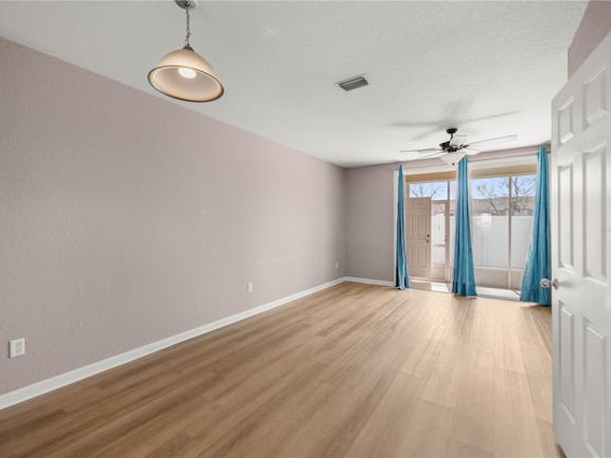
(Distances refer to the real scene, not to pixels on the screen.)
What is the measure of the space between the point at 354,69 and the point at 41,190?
2.82 meters

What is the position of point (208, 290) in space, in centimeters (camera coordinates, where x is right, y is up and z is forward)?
(-126, -80, 345)

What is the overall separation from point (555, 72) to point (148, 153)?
3999mm

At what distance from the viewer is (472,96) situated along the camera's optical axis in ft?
9.86

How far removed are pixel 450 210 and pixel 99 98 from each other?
6.54 metres

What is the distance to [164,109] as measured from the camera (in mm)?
2972

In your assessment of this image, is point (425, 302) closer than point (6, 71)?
No

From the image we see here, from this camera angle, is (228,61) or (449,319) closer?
(228,61)

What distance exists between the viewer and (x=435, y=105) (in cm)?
322

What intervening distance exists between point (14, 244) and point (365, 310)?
163 inches

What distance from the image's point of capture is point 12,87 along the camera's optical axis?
1.99m

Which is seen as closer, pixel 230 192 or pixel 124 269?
pixel 124 269

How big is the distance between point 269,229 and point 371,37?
3.02 metres

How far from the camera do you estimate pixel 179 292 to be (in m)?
3.11

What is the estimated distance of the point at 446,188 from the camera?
252 inches

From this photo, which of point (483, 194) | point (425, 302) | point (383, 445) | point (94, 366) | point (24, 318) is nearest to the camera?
point (383, 445)

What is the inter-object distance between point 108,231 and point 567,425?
365cm

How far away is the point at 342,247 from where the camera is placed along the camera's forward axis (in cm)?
666

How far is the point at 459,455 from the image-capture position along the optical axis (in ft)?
5.29

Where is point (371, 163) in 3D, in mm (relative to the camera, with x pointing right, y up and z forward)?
(1500, 1490, 6291)

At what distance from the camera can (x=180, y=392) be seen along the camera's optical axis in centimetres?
216

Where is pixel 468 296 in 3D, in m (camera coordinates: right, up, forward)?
(3.07, -1.28, 5.26)

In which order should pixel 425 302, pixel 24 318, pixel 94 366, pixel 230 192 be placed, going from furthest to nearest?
pixel 425 302 → pixel 230 192 → pixel 94 366 → pixel 24 318
